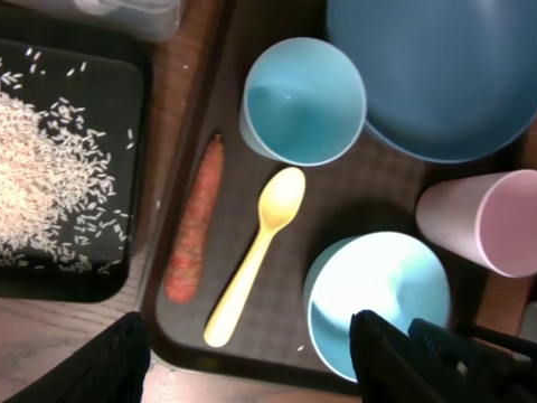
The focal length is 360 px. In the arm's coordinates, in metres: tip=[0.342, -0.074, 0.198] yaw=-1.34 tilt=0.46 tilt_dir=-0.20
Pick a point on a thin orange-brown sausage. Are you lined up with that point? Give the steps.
Thin orange-brown sausage: pixel (185, 266)
Going straight down, the gripper lands at: (195, 235)
Error right in the image: about -0.007 m
Error up in the image: about -0.023 m
Image right, in the arm's axes = (cos(yaw), sin(yaw)) = (cos(-1.34), sin(-1.34)) = (0.229, -0.973)
Image up, in the arm's axes = (-sin(yaw), cos(yaw)) = (0.973, 0.229)
Move = error right * image right + error up * image up = -0.007 * (0.229, -0.973) + (-0.023) * (0.973, 0.229) = (-0.024, 0.002) m
New position = tip + move = (0.342, -0.074) + (-0.024, 0.002) = (0.318, -0.072) m
Length of the move = sqrt((-0.024)^2 + 0.002^2) = 0.024 m
Lined up (within 0.02 m)? 0.024 >= 0.02, so no
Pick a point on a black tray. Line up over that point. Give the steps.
Black tray: pixel (107, 90)
Going straight down, the gripper lands at: (195, 235)
Error right in the image: about -0.067 m
Error up in the image: about 0.109 m
Image right, in the arm's axes = (cos(yaw), sin(yaw)) = (cos(-1.34), sin(-1.34)) = (0.229, -0.973)
Image up, in the arm's axes = (-sin(yaw), cos(yaw)) = (0.973, 0.229)
Move = error right * image right + error up * image up = -0.067 * (0.229, -0.973) + 0.109 * (0.973, 0.229) = (0.091, 0.090) m
New position = tip + move = (0.342, -0.074) + (0.091, 0.090) = (0.433, 0.016) m
Length of the move = sqrt(0.091^2 + 0.090^2) = 0.128 m
Lined up already (within 0.02 m)? 0.128 >= 0.02, so no
